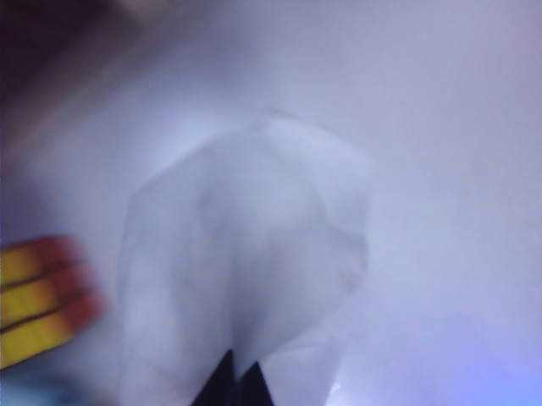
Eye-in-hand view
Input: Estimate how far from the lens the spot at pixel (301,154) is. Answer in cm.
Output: 25.6 centimetres or so.
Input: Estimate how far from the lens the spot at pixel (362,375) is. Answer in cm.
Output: 26.9 centimetres or so.
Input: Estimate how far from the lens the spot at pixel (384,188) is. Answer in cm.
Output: 26.4 centimetres or so.
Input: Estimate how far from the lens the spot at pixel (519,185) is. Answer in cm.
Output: 27.4 centimetres or so.
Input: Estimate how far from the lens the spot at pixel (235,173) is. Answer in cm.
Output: 25.3 centimetres or so.
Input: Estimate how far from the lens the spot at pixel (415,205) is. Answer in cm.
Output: 26.7 centimetres or so.
